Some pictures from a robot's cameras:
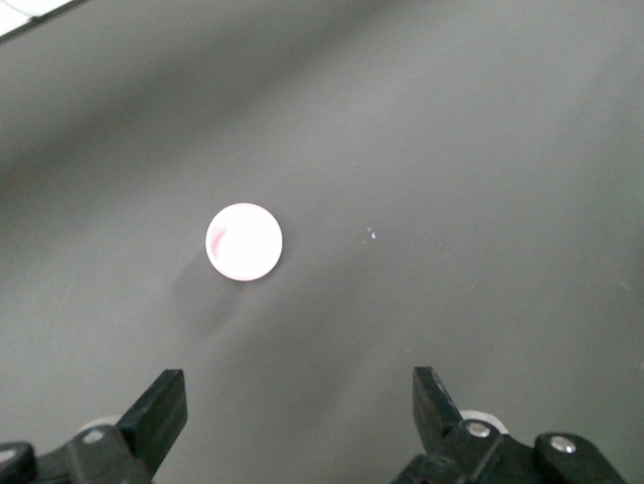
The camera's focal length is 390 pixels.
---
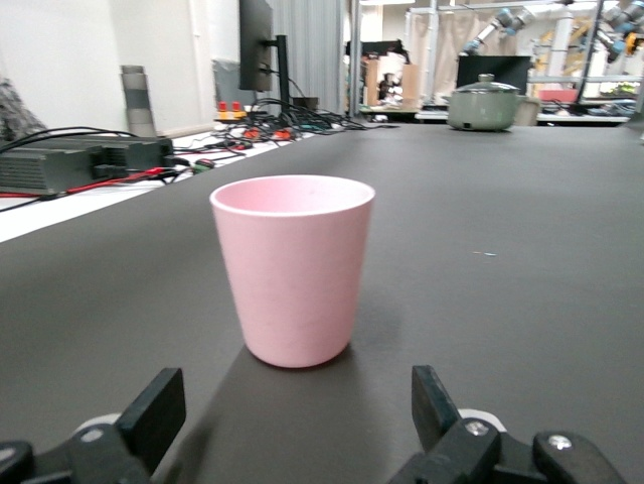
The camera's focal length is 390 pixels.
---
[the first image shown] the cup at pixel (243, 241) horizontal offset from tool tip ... 79 millimetres to the left
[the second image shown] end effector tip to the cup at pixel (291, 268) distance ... 53 millimetres
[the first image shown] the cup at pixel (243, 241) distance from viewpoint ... 427 millimetres
